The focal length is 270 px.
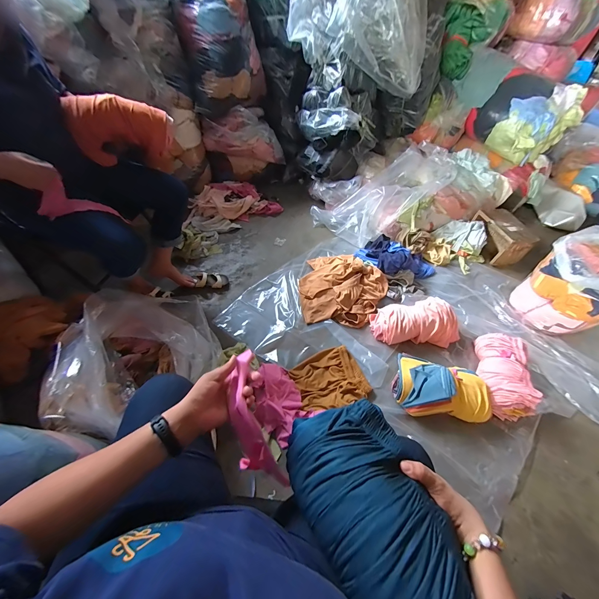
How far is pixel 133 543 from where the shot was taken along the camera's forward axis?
9.00 inches

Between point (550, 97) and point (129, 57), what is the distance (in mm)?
2387

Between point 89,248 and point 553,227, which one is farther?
point 553,227

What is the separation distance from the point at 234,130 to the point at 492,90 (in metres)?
1.811

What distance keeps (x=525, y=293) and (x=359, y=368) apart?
0.953m

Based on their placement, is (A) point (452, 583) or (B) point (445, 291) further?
(B) point (445, 291)

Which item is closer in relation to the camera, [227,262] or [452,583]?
[452,583]

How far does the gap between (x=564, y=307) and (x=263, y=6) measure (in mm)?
2274

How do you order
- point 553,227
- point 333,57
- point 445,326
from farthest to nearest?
point 553,227, point 333,57, point 445,326

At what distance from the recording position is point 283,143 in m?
1.952

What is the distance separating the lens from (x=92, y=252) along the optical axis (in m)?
1.200

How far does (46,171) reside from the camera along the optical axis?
725 millimetres

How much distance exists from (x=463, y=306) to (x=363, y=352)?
643mm

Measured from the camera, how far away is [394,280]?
1.374 m

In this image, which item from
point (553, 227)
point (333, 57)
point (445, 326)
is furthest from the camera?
point (553, 227)

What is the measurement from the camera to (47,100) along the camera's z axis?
0.794m

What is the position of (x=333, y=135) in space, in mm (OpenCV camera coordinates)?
(200, -972, 1585)

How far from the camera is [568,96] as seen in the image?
1.600m

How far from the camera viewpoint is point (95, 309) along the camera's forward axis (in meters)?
0.949

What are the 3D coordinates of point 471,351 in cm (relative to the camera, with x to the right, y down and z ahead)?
(77.3, 23.5, 120.8)

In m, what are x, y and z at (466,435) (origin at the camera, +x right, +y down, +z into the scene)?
(0.614, 0.501, 0.987)

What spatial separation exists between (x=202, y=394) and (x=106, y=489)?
15.4 cm

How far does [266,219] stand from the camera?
5.649ft
